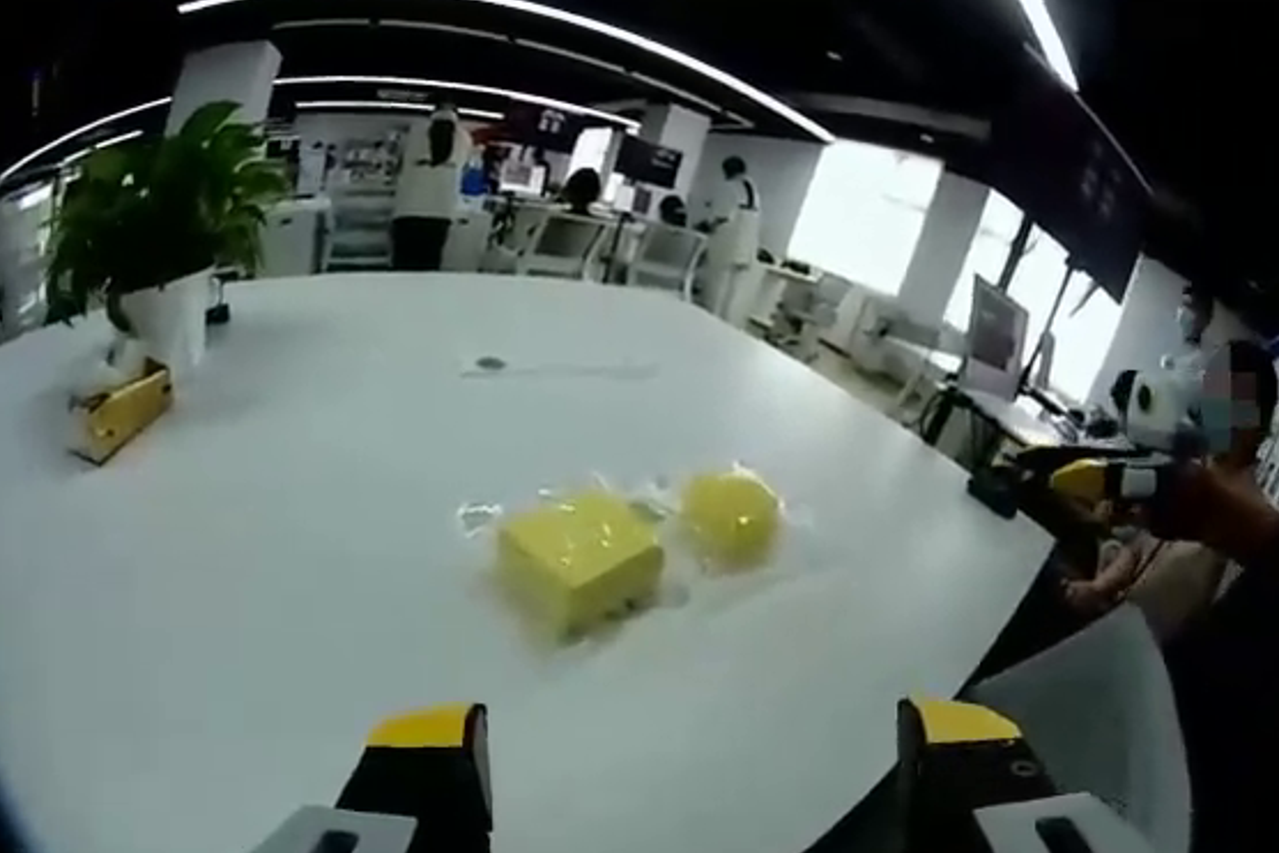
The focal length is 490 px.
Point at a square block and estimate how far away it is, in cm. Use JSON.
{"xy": [576, 562], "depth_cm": 27.6}
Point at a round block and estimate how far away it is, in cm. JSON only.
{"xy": [730, 518], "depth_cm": 37.4}
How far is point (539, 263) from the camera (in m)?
2.424
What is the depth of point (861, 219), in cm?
468.2
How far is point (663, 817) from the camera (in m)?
0.194
